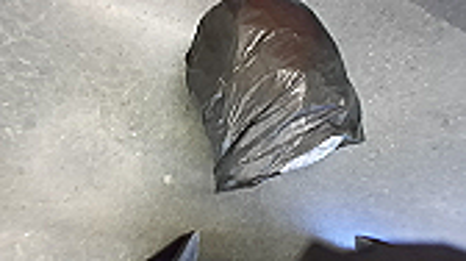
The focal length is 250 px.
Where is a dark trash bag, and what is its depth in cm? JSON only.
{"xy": [278, 84], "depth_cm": 33.9}
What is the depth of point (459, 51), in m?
0.775
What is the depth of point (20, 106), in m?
0.442
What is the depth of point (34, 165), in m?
0.457
